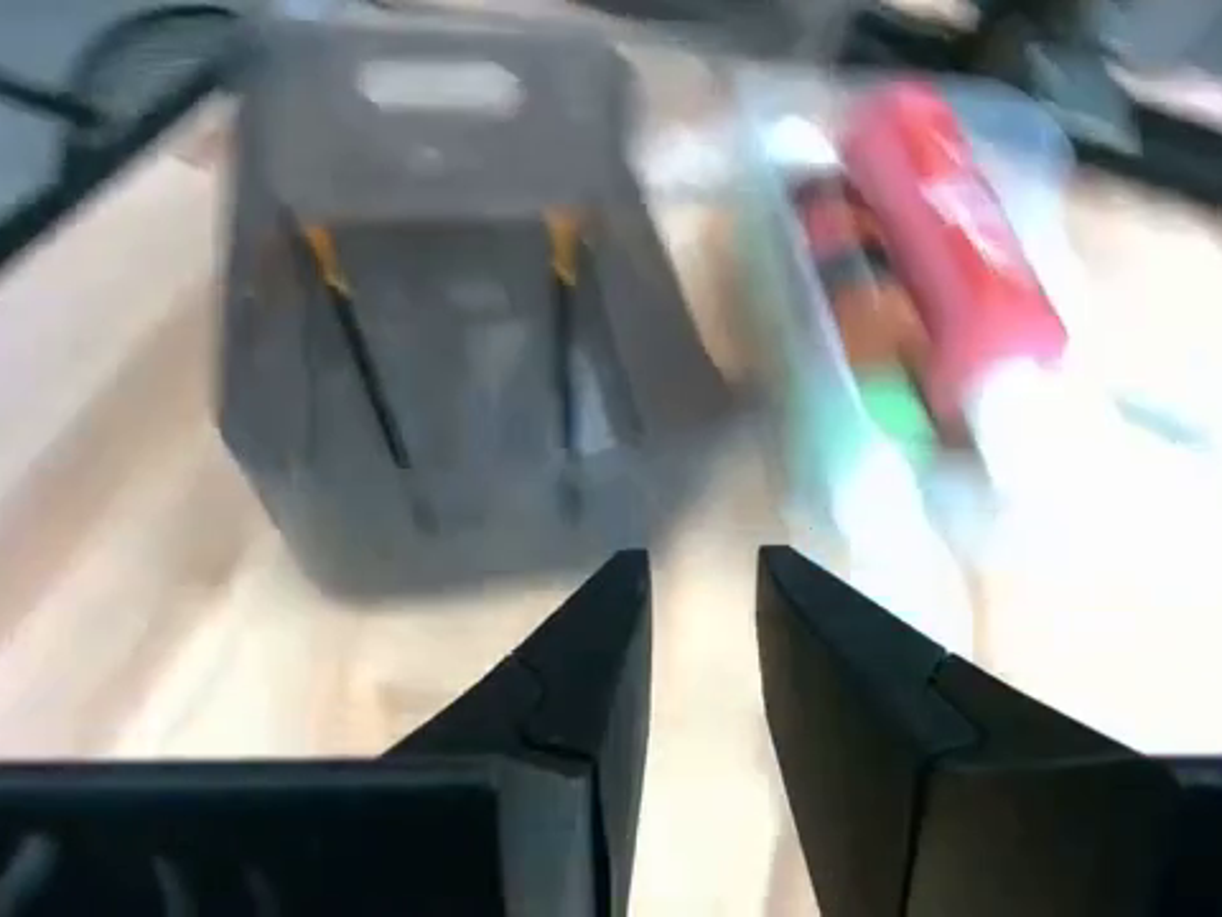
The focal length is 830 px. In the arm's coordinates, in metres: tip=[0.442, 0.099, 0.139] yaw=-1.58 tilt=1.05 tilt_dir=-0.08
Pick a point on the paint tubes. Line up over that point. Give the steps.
Paint tubes: pixel (950, 243)
Where the gripper would land: (613, 867)
Gap right in the image ~ 0.097 m
Gap up in the image ~ 0.174 m
Image right, in the arm's axes = (cos(yaw), sin(yaw)) = (cos(-1.58), sin(-1.58)) = (-0.009, -1.000)
Image up, in the arm's axes = (-sin(yaw), cos(yaw)) = (1.000, -0.009)
Move = gap right * image right + gap up * image up = 0.097 * (-0.009, -1.000) + 0.174 * (1.000, -0.009) = (0.173, -0.099) m
New position = tip + move = (0.442, 0.099) + (0.173, -0.099) = (0.615, 0.000) m
Length of the move = sqrt(0.173**2 + (-0.099)**2) = 0.199 m
Lined up before the move (within 0.02 m)? 0.199 >= 0.02, so no
